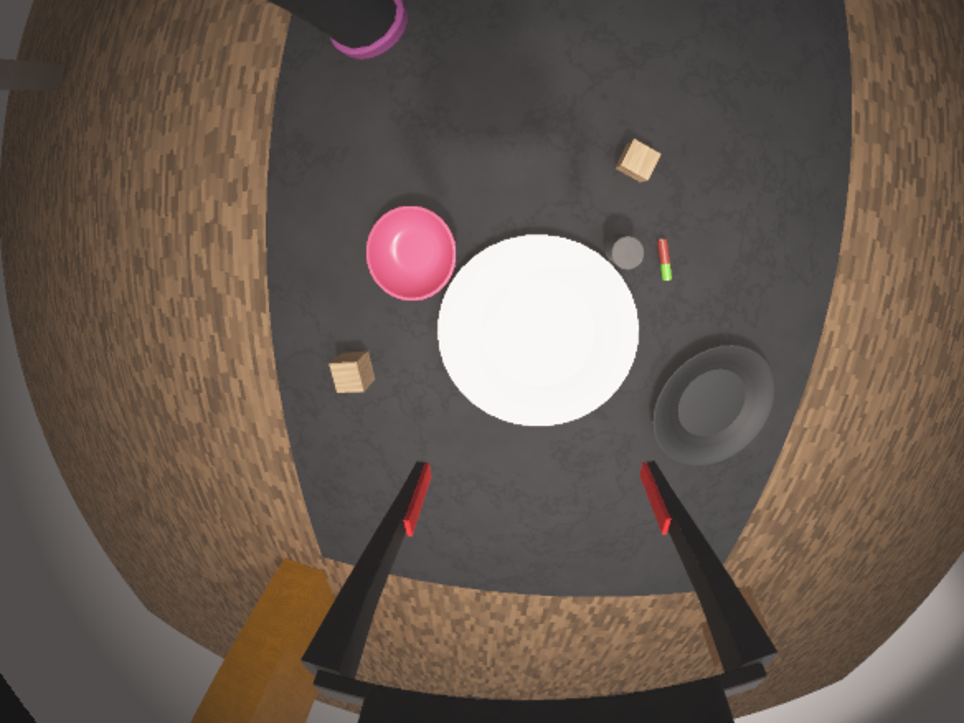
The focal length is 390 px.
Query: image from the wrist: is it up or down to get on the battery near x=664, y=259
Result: up
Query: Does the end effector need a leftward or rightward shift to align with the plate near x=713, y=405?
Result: right
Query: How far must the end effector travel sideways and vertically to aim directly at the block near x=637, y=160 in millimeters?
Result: right: 102; up: 169
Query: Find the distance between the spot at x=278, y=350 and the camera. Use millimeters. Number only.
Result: 446
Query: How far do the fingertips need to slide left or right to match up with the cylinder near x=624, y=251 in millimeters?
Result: right: 87
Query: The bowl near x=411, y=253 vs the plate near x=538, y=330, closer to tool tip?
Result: plate
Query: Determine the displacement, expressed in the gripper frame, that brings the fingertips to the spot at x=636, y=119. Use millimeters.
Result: right: 109; up: 218; forward: 256
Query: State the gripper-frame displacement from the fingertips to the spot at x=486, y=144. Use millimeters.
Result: left: 46; up: 188; forward: 261
